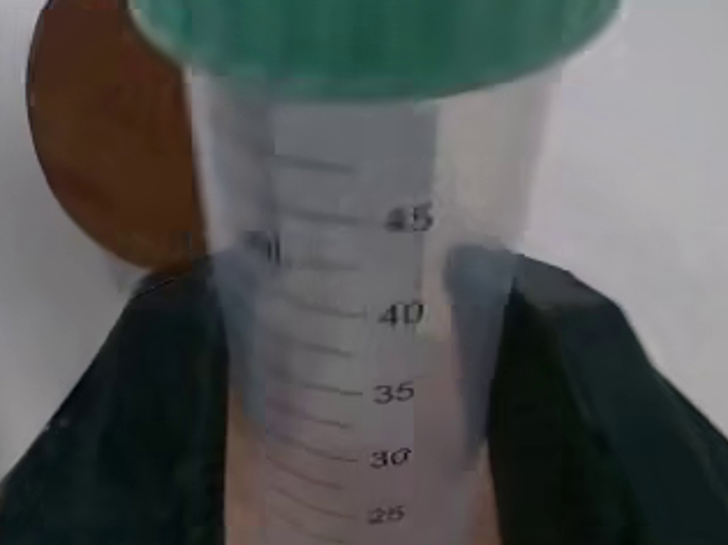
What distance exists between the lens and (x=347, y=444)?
8.2 cm

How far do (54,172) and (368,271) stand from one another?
0.136 m

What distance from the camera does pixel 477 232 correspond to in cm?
7.1

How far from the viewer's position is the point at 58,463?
6.5cm

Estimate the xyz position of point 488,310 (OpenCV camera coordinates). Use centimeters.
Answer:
(1.0, 0.3, 7.8)

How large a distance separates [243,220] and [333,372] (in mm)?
15

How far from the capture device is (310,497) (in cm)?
8.9

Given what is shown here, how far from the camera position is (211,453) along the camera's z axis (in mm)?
68

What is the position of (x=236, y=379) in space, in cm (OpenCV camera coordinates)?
(-1.2, 1.0, 8.5)

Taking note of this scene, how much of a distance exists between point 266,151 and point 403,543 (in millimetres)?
47

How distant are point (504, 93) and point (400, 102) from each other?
0.016m

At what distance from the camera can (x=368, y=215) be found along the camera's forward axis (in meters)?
0.065

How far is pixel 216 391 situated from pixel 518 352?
1.10 inches

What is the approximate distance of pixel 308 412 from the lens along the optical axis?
8.0cm

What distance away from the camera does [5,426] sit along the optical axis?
7.30 inches

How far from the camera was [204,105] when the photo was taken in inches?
2.48

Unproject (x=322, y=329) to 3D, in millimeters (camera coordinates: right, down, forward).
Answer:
(-3, 4, 72)
